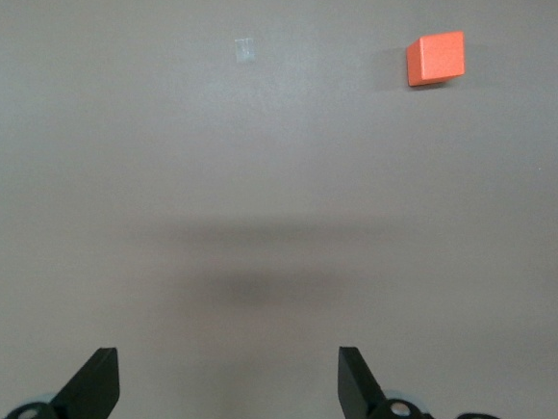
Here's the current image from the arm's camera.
Given the gripper's current pointing direction, how far ahead of the fingertips is the orange-red cube near (435, 59)? (Unit: cm)
30.2cm.
Going by the picture from the wrist, should the gripper shift up or shift down to point at the orange-red cube near (435, 59)?
Up.
is the orange-red cube near (435, 59) left of the jaws
No.
